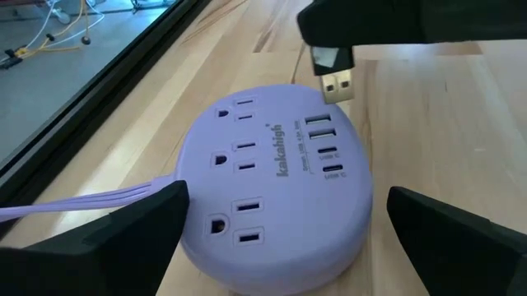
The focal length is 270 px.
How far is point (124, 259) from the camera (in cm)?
6.6
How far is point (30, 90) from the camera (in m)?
1.946
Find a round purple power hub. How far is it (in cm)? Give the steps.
Location: (273, 169)
Edges: (190, 201), (371, 178)
Size in pixels = √((371 - 190)² + (201 - 178)²) = 182 px
True size ≈ 7.0 cm
Distance = focal length · true size / size in pixels = 270 · 7.0 / 182 = 10.4 cm
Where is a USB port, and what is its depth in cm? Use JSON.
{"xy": [324, 132], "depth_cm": 11.7}
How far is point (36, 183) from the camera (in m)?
0.179
